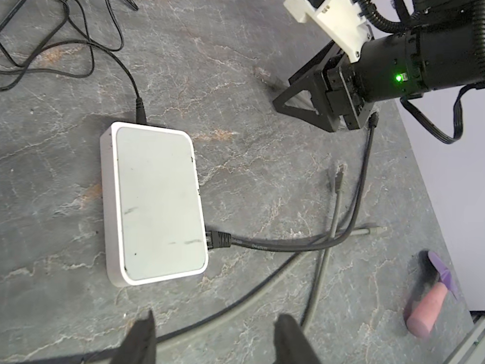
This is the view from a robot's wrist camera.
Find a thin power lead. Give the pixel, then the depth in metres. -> (x=139, y=104), 0.275 metres
